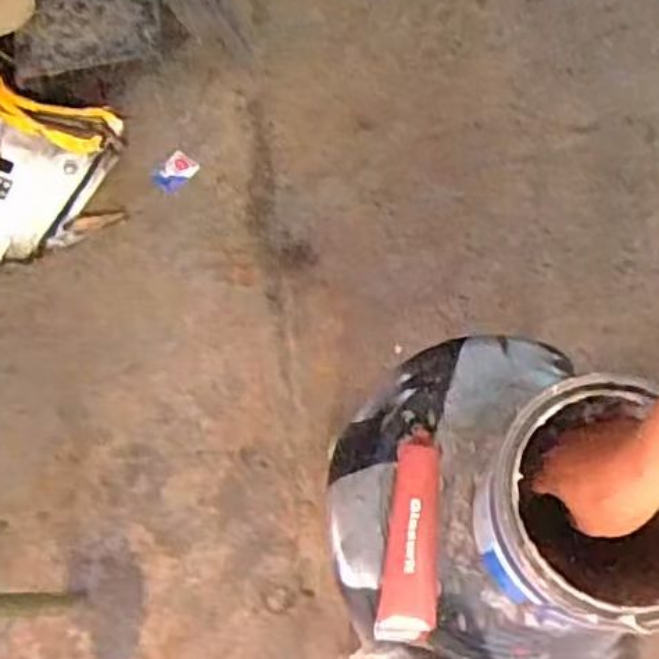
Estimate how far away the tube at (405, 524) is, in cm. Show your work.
Opposite edges: (424, 431), (404, 643)
Physical span: about 18.6 cm
Span in the image = sqrt((424 - 404)^2 + (643 - 431)^2) = 213 px
Focal length: about 800 px
Distance = focal length * physical span / span in the image = 800 * 18.6 / 213 = 69.9 cm
